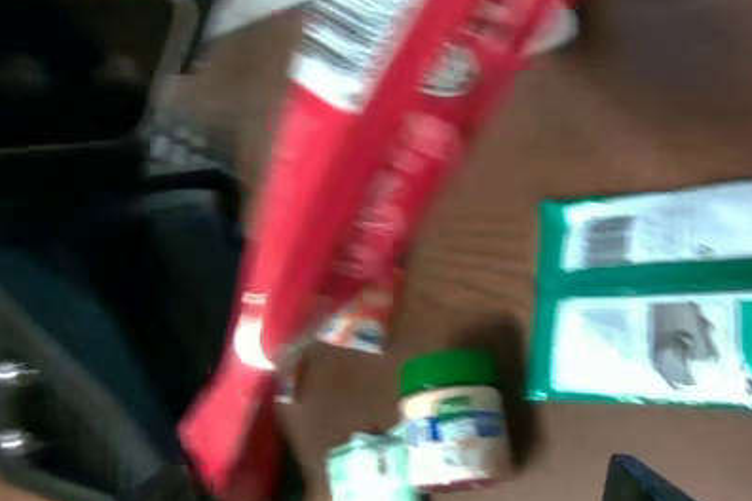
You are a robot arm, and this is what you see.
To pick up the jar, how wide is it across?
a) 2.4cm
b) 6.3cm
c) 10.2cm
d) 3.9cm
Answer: b
